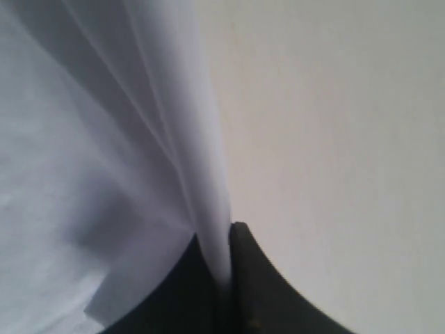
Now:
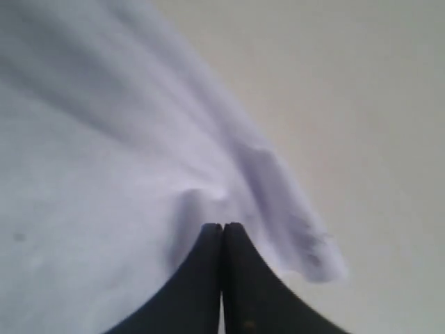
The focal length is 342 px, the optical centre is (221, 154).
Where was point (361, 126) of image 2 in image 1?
[433, 78]
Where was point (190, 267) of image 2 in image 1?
on the gripper
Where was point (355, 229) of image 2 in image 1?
[392, 179]
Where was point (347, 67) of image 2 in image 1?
[440, 10]
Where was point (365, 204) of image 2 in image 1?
[409, 158]
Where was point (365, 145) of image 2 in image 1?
[430, 98]
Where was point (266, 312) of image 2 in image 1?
on the gripper
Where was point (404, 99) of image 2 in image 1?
out of view
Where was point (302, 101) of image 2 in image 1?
[386, 32]
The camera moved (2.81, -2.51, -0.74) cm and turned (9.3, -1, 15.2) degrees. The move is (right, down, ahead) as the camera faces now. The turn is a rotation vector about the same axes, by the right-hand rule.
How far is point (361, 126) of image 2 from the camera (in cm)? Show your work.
Same point in image 1: (433, 78)
Lens distortion: small
Corrected for the turn = (433, 78) rotated by (-9.3, 1, -15.2) degrees = (414, 82)
Shift in x = 414 - 361 = 53 px
Pixels from centre = 414 - 221 = 193 px
Depth = (focal length × move right - pixels from centre × move ahead) / shift = (342 × 2.81 - 193 × (-0.74)) / 53 = (961.02 - (-142.82)) / 53 = 1103.84 / 53 = 20.8 cm
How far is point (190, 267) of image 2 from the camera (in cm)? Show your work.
Same point in image 1: it moves with the camera, so can't triangulate
Depth by eye ≈ 8.6 cm
